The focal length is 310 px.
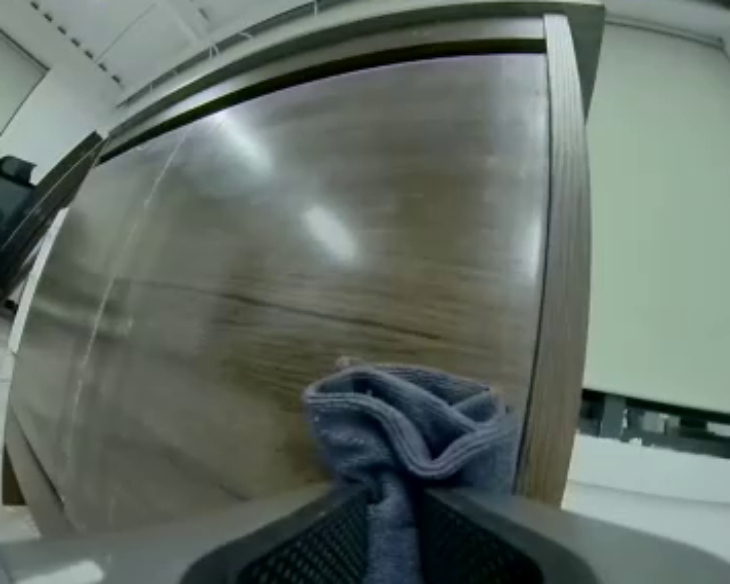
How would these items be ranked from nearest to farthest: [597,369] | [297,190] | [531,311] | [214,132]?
[531,311] < [297,190] < [214,132] < [597,369]

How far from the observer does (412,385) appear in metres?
0.103

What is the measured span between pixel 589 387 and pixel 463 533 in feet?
2.339

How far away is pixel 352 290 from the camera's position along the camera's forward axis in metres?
0.140

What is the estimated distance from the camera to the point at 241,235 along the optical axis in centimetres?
19.1

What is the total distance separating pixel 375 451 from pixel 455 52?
10.21 inches

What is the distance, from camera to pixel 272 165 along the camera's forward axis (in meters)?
0.209

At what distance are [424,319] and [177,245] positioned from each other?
0.202 meters

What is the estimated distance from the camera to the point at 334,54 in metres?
0.255

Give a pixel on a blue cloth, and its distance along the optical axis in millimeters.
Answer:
(402, 441), 94 millimeters

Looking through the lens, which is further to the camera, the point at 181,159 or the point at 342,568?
the point at 181,159

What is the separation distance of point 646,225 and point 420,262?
0.928 meters

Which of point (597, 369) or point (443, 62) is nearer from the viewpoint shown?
point (443, 62)

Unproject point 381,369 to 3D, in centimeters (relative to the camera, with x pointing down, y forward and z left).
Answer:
(2.8, 11.0, -0.6)

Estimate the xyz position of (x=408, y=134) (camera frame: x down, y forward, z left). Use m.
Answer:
(-0.091, 0.169, -0.023)

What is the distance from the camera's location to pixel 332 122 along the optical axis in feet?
0.668

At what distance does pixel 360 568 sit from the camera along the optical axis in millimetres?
83

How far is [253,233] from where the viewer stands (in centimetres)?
18.6
